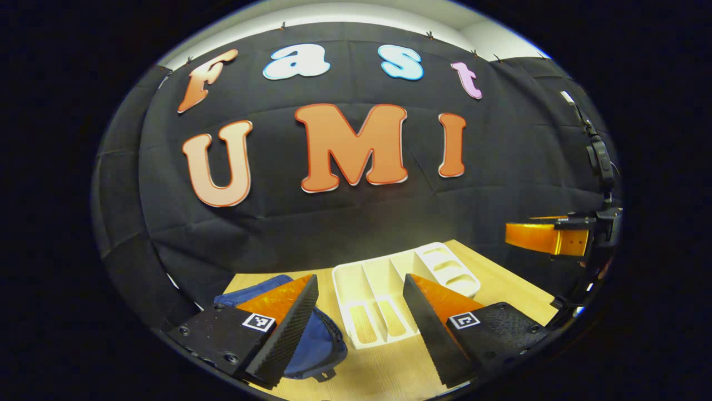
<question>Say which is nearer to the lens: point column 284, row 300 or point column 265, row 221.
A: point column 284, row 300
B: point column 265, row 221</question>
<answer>A</answer>
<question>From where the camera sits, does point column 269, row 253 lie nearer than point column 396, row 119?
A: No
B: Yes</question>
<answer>A</answer>
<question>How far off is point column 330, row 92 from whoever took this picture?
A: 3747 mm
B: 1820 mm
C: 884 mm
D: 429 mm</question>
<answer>D</answer>
